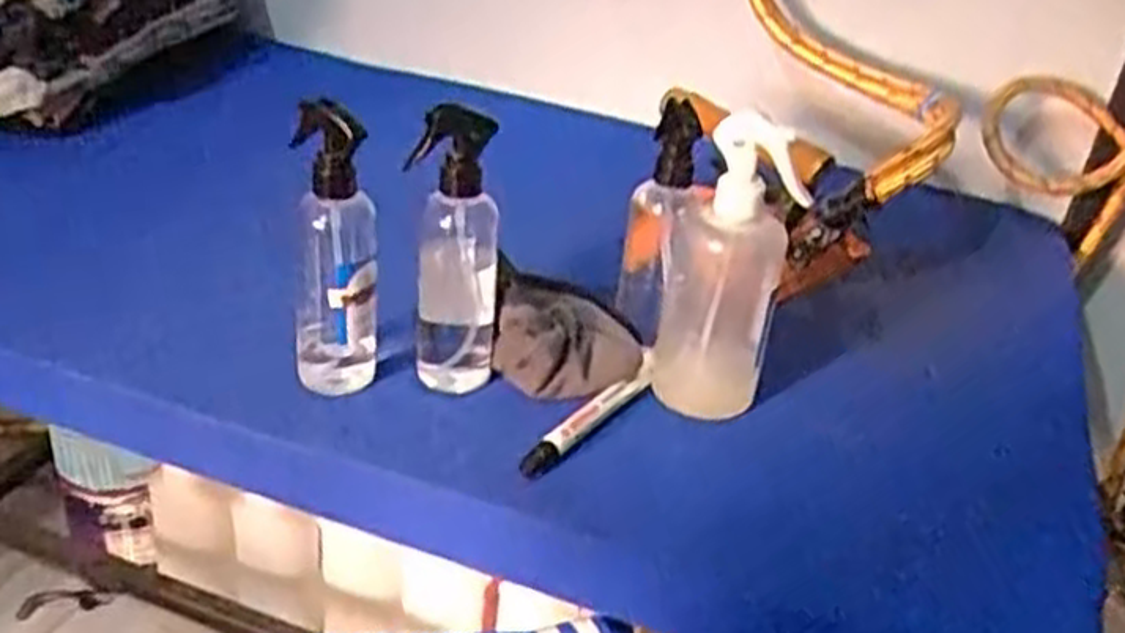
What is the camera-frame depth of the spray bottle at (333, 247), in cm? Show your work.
Edge pixels: (330, 98), (337, 395)
True size across the view ≈ 18.9 cm
Size in pixels = √((337 − 330)² + (395 − 98)²) = 297 px
Focal length ≈ 1100 px
Distance from the camera = focal length × true size / size in pixels = 1100 × 18.9 / 297 = 70.0 cm
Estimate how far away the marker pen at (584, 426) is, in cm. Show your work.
Edge pixels: (523, 475), (643, 375)
True size across the view ≈ 10.1 cm
Size in pixels = √((643 − 523)² + (475 − 375)²) = 156 px
Distance from the camera = focal length × true size / size in pixels = 1100 × 10.1 / 156 = 71.2 cm
